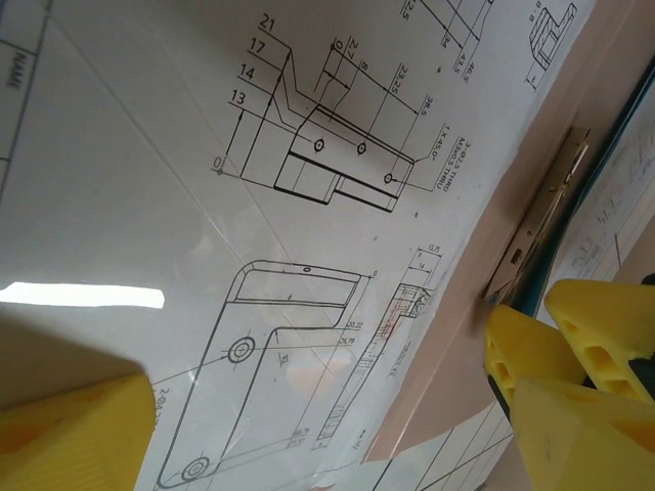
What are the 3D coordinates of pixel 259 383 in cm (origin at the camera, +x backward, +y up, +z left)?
(-11.9, -4.0, 1.9)

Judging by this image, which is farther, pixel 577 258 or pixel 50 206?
pixel 577 258

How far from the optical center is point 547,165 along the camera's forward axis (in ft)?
0.642

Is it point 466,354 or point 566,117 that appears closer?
point 566,117

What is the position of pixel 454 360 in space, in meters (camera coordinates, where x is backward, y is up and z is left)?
(-0.235, -0.065, -0.075)

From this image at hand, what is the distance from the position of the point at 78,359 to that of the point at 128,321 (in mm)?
11

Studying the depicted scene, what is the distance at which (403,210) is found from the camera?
0.423 ft

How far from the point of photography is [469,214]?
0.162 metres

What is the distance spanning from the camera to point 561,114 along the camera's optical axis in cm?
18.1

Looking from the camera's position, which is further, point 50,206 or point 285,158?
point 285,158

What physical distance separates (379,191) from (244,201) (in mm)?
45

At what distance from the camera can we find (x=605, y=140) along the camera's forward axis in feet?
0.790

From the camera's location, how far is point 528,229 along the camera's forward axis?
0.207 m

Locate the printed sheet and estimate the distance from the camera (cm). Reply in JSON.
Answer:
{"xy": [185, 235], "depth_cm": 8.1}

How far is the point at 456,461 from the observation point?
0.404 m

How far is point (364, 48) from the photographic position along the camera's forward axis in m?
0.090

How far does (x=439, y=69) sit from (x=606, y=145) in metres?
0.197

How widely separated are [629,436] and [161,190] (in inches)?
3.60
